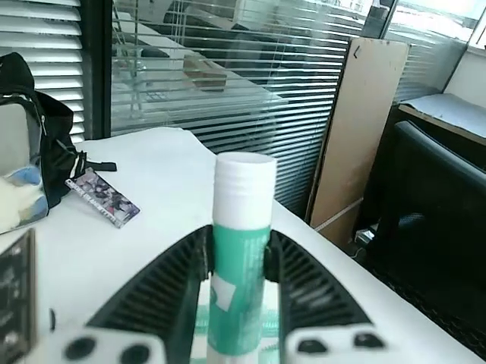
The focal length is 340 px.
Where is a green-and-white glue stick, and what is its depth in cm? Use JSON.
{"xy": [243, 304], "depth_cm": 13.0}
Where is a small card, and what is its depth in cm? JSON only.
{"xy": [102, 197], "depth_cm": 48.7}
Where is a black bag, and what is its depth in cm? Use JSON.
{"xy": [38, 145], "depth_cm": 40.6}
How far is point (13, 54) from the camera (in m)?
0.400
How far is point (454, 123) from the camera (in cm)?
125.3
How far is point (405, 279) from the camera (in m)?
0.639
